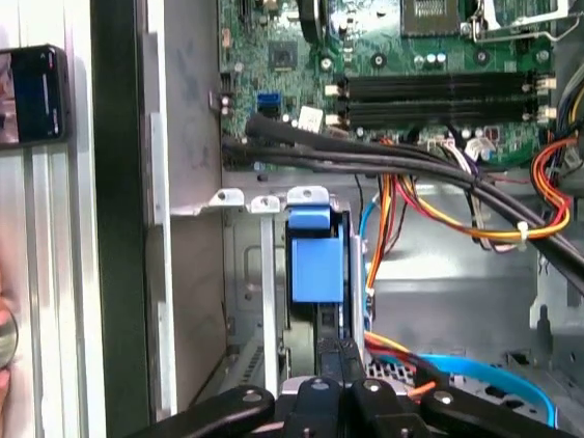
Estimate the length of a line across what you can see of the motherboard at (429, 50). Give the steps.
Real size ≈ 24.7 cm
Endpoints: (219, 47), (552, 52)
Size in the image = √((552 - 219)² + (52 - 47)²) = 333 px
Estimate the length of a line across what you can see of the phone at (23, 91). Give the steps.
Real size ≈ 7.9 cm
Endpoints: (20, 48), (27, 145)
Size in the image = √((27 - 20)² + (145 - 48)²) = 97 px
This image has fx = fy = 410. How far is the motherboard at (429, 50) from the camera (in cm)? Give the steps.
Distance from the camera = focal length · real size / size in the image = 410 · 24.7 / 333 = 30.4 cm
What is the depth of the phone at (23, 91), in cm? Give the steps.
Distance from the camera = focal length · real size / size in the image = 410 · 7.9 / 97 = 33.4 cm
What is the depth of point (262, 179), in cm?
32.2
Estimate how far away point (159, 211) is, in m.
0.17
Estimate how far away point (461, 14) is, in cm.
30.0
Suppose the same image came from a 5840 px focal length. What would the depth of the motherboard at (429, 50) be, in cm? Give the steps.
Distance from the camera = focal length · real size / size in the image = 5840 · 24.7 / 333 = 433.2 cm
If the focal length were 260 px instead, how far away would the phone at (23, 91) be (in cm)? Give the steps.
Distance from the camera = focal length · real size / size in the image = 260 · 7.9 / 97 = 21.2 cm
